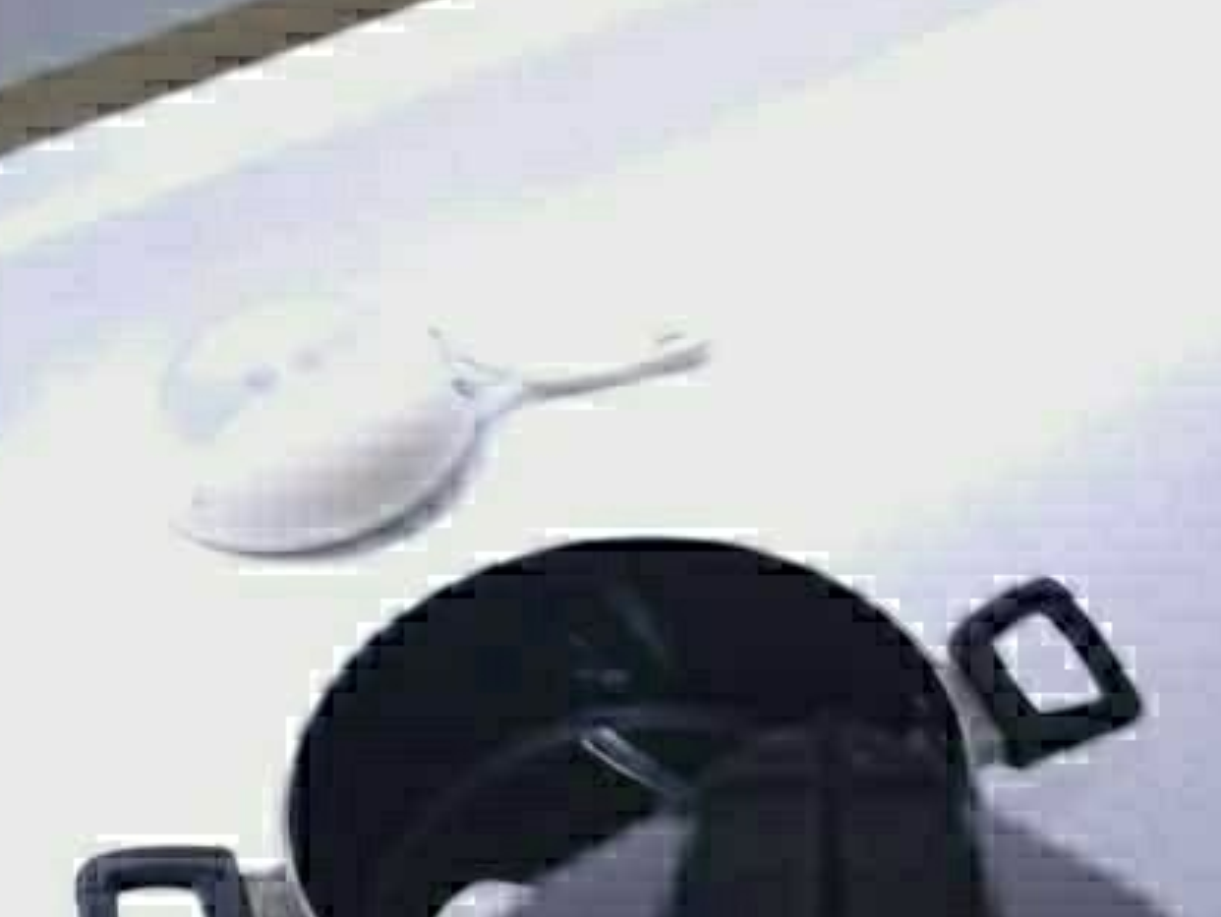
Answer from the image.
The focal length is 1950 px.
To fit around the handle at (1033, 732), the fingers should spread 4.9 centimeters.
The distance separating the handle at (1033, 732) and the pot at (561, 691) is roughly 19.0 centimeters.
